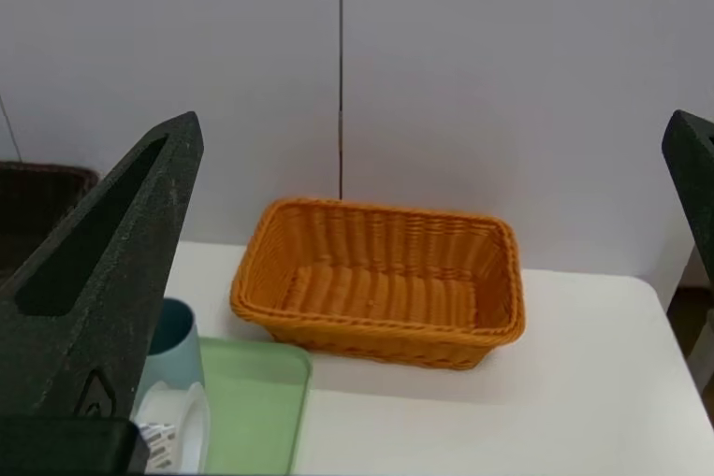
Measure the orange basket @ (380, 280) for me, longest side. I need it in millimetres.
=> 296 millimetres or so.
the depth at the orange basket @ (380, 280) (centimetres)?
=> 73.8 centimetres, roughly.
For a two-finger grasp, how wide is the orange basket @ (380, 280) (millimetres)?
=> Around 180 millimetres across.
